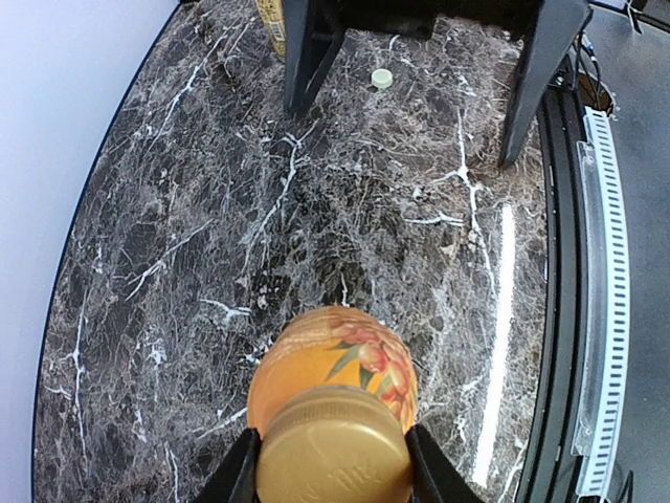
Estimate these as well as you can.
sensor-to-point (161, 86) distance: 556 millimeters
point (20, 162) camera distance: 402 millimeters
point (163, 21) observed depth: 645 millimeters
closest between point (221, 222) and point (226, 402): point (226, 402)
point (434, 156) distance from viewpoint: 430 millimeters
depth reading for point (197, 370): 402 millimeters
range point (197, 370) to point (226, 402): 54 millimeters
